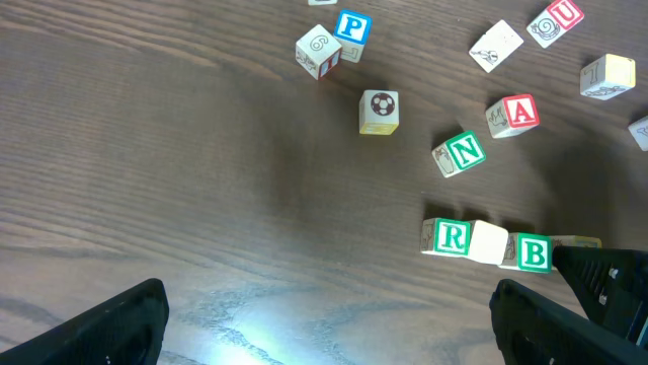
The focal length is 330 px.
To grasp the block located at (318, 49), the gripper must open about 3.7 centimeters.
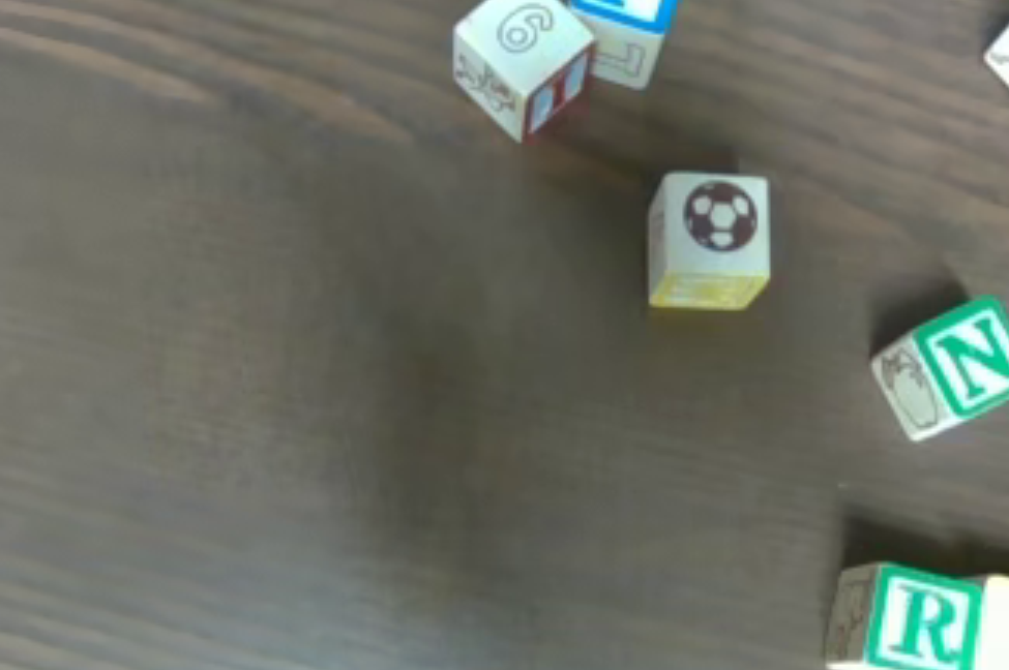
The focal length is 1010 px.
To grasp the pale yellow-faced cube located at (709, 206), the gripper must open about 3.3 centimeters.
